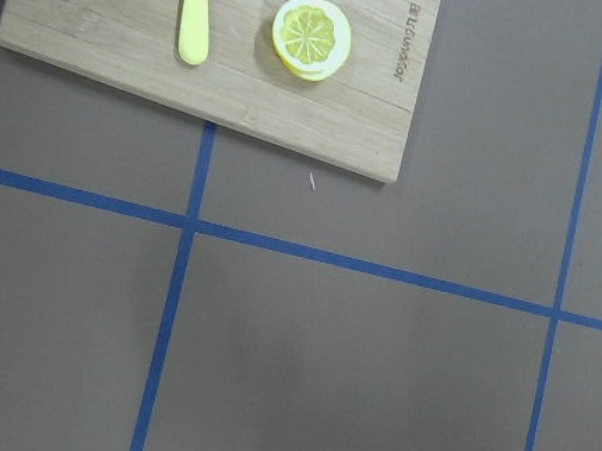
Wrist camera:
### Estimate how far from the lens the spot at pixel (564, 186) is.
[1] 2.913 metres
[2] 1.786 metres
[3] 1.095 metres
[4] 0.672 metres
4

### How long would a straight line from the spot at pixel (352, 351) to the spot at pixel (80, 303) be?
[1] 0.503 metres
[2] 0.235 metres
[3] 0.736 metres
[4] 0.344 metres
2

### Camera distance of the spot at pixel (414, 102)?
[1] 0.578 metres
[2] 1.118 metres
1

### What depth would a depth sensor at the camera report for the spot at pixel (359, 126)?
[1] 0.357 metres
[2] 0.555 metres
2

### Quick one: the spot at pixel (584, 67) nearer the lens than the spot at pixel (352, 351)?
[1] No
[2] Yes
1

